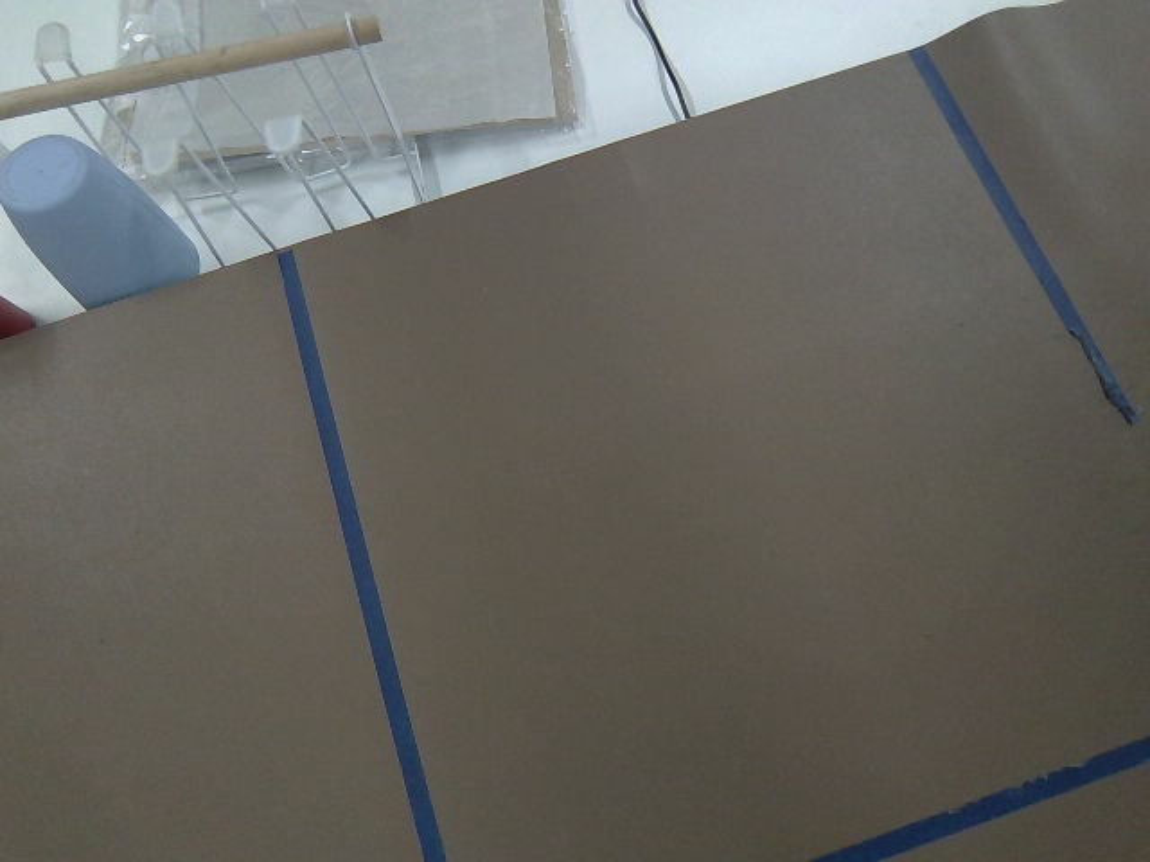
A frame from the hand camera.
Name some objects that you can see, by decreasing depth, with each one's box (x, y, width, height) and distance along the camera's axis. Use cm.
- red object: [0, 296, 36, 43]; 56.0 cm
- blue plastic cup: [0, 135, 199, 174]; 47.4 cm

